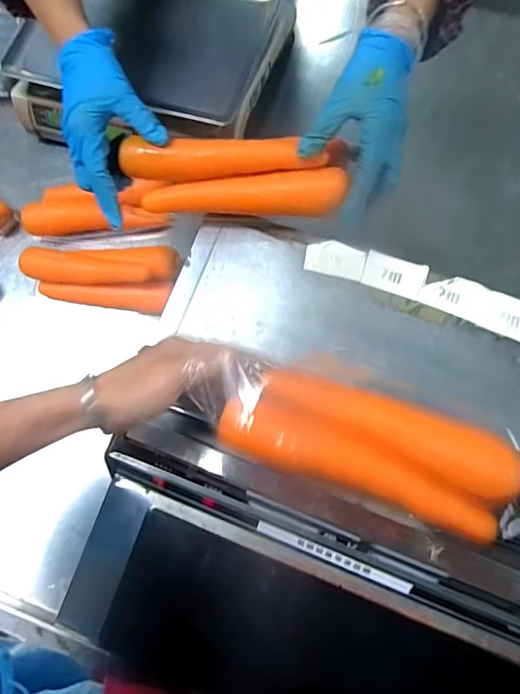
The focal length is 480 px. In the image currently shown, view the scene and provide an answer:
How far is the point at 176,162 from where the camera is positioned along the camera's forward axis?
424 mm

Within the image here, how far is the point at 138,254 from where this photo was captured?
1.940 feet

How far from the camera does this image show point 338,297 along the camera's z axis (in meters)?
0.466

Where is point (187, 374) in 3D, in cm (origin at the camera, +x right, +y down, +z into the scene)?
(-5.2, 1.9, 34.1)

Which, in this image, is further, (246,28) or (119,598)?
(246,28)

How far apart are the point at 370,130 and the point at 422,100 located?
37.3 cm

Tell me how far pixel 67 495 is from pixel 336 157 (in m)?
0.736

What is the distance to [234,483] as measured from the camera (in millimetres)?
456

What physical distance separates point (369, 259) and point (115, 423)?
0.940 ft

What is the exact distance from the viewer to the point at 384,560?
457mm

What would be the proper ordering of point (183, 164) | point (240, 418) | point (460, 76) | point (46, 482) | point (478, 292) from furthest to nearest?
point (46, 482)
point (460, 76)
point (478, 292)
point (183, 164)
point (240, 418)

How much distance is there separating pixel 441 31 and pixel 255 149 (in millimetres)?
213

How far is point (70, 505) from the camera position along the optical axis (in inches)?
33.53

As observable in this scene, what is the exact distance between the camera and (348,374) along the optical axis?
44.2cm

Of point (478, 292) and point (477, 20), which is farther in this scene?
point (477, 20)

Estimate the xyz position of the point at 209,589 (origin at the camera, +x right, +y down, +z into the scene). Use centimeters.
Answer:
(-4.8, 22.3, 45.5)

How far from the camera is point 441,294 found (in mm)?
465

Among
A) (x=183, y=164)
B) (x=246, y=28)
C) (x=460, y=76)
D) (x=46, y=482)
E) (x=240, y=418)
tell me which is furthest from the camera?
(x=46, y=482)

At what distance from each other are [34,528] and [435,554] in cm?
66.1

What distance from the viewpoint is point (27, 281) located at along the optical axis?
65.3 centimetres

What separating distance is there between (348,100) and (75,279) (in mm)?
404

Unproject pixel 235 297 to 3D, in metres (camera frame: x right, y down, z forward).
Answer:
(-0.025, -0.050, 0.470)

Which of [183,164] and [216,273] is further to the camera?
[216,273]
